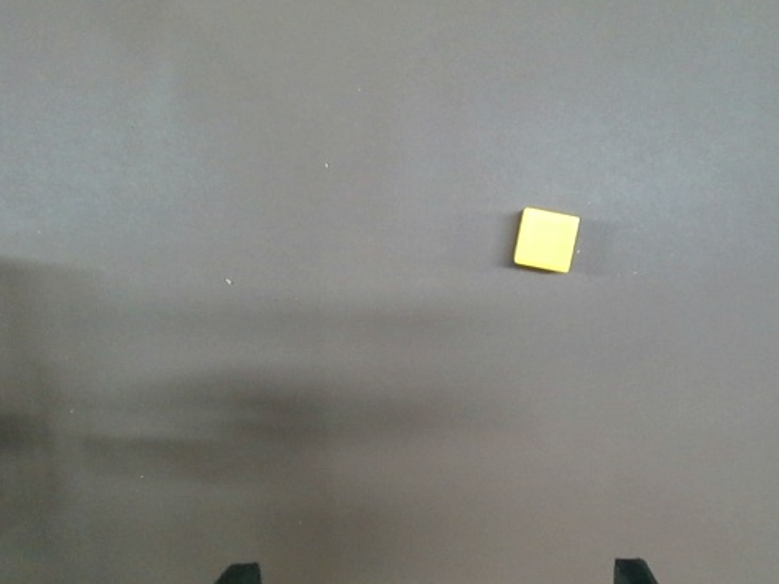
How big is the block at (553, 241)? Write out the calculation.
Actual size: about 5.1 cm
Edges: (517, 234), (573, 245)
Size in pixels = sqrt((573 - 517)^2 + (245 - 234)^2) = 57 px
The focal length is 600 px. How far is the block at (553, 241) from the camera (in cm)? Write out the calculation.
Depth = focal length * actual size / size in pixels = 600 * 5.1 / 57 = 53.7 cm
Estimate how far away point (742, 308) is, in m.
0.583
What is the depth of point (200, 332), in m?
0.613
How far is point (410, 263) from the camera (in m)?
0.590
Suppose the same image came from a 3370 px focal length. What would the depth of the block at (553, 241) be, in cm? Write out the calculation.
Depth = focal length * actual size / size in pixels = 3370 * 5.1 / 57 = 301.5 cm
